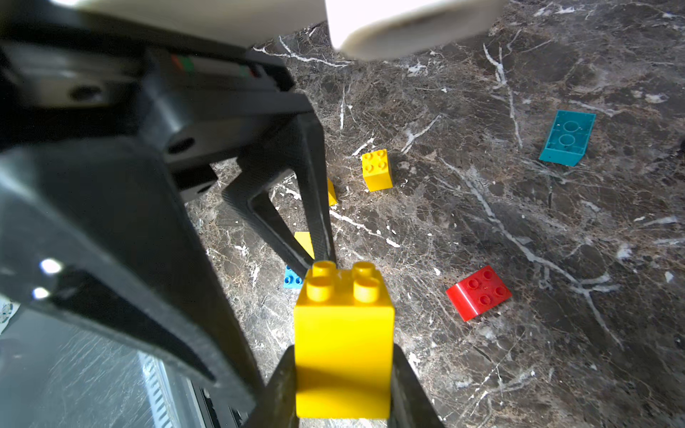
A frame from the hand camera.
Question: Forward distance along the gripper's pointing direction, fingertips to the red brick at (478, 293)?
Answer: ~0.117m

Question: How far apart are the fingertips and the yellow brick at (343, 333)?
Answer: ~0.026m

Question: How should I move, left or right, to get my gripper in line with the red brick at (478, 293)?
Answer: right

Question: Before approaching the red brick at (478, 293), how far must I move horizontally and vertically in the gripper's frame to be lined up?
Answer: 0.134m to the right and 0.075m down

